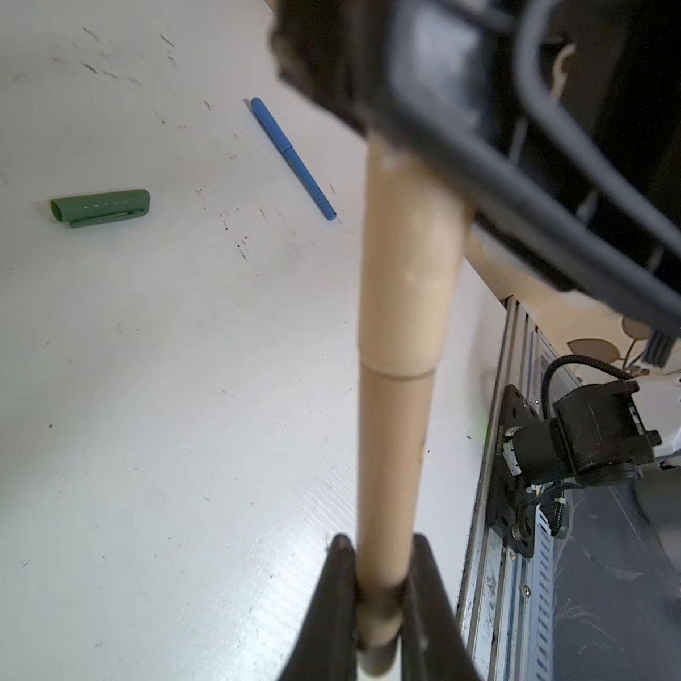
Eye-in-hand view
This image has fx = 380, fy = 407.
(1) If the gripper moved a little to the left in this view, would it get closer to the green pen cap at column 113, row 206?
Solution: Yes.
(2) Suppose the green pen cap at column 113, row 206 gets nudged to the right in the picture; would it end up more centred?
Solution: Yes.
